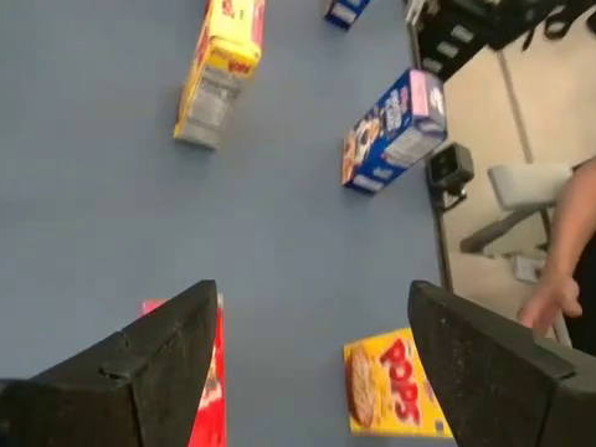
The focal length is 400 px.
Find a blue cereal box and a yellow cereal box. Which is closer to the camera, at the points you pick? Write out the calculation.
Blue cereal box: at (400, 130), depth ≈ 36.5 cm
Yellow cereal box: at (231, 36), depth ≈ 28.9 cm
Depths: 28.9 < 36.5
Closer: yellow cereal box
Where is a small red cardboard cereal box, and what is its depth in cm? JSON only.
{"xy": [215, 424], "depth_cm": 20.3}
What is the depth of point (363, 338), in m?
0.380
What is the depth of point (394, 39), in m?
0.617
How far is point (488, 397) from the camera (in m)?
0.073
